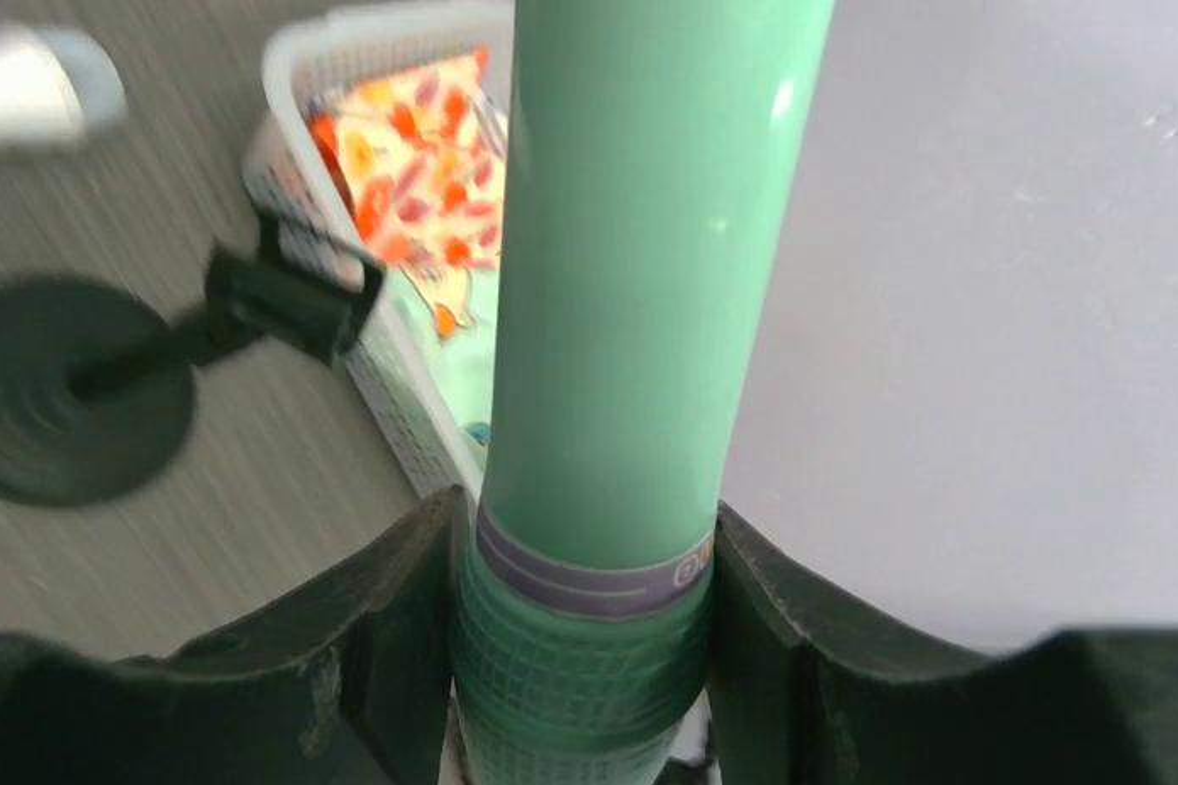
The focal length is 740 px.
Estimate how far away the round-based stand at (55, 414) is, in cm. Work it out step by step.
Real span ≈ 10.9 cm
Edges: (55, 275), (55, 506)
Span in pixels = 506 − 275 = 231 px
Depth = focal length × real span / span in pixels = 740 × 10.9 / 231 = 34.9 cm
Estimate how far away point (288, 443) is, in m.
0.442
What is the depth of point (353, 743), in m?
0.073
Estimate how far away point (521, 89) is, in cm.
7.6
